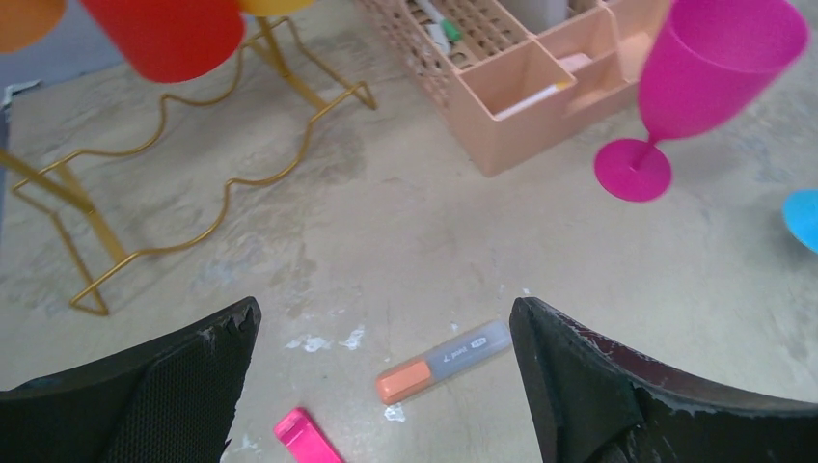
From the camera's view, is the claim 'the orange-and-grey highlighter near (461, 352) is not left of the pink highlighter near (296, 431)' mistaken? No
Which side of the orange-and-grey highlighter near (461, 352) is the midpoint between the orange-and-grey highlighter near (461, 352) and the pink highlighter near (296, 431), left or right? Left
